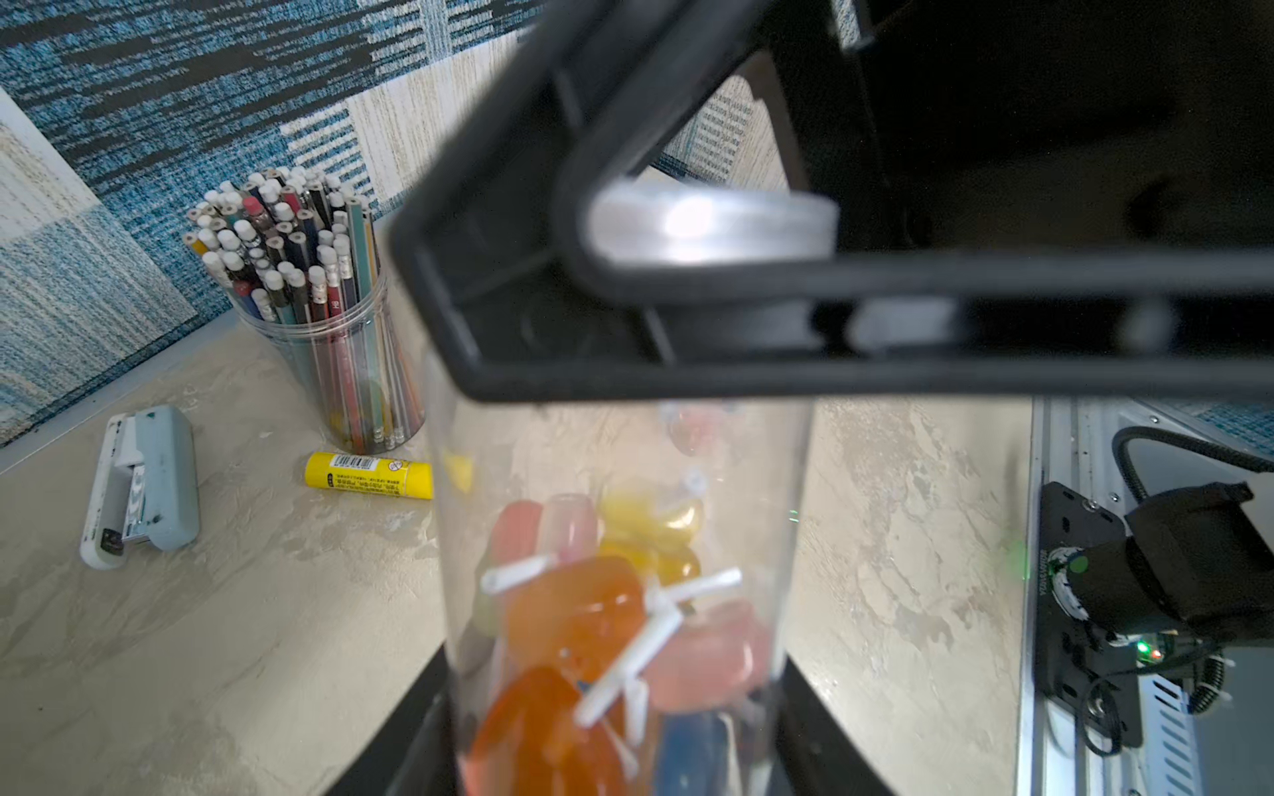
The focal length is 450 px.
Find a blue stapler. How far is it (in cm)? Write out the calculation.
Position in the image: (143, 504)
Edges: (132, 414), (140, 542)
Size in pixels = √((140 − 132)² + (542 − 414)²) = 128 px
Actual size ≈ 8.8 cm
Distance = focal length × actual size / size in pixels = 450 × 8.8 / 128 = 30.9 cm
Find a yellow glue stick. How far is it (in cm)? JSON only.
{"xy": [334, 471], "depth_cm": 32.2}
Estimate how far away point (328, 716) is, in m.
0.269
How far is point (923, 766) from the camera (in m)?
0.303
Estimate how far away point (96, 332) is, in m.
0.354
